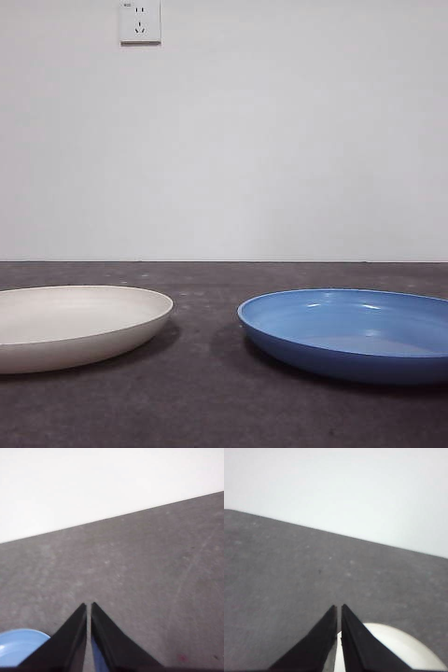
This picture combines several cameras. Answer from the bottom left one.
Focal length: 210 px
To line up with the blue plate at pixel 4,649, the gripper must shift left.
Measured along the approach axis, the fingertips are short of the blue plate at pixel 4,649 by 0.161 m.
